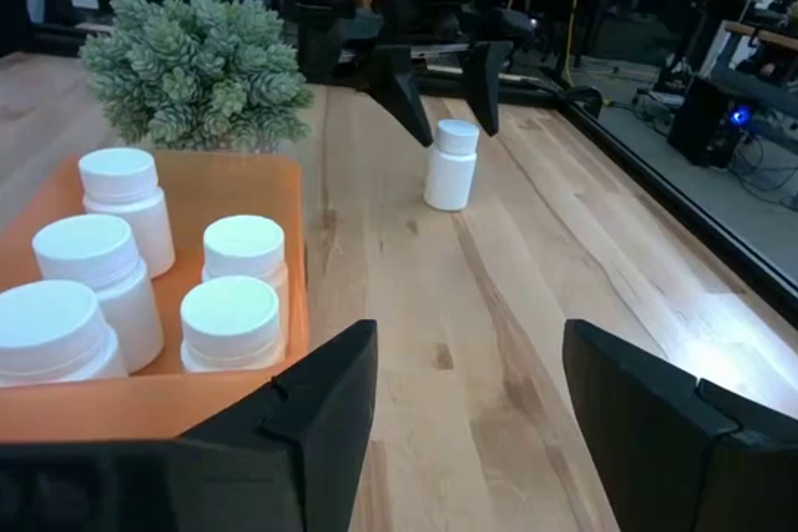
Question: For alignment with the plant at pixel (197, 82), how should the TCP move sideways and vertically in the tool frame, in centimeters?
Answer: left: 17, up: 6

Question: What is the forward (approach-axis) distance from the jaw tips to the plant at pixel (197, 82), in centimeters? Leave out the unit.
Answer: 24

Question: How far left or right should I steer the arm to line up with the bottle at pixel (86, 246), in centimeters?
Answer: left: 16

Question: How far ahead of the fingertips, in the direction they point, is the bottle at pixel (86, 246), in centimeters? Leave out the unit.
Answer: 9

